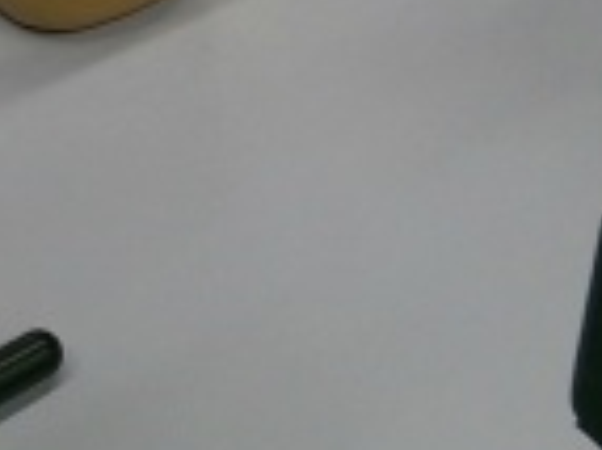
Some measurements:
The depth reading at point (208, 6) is 12 in.
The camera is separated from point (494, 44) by 13 in.
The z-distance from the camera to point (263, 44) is 12 in.
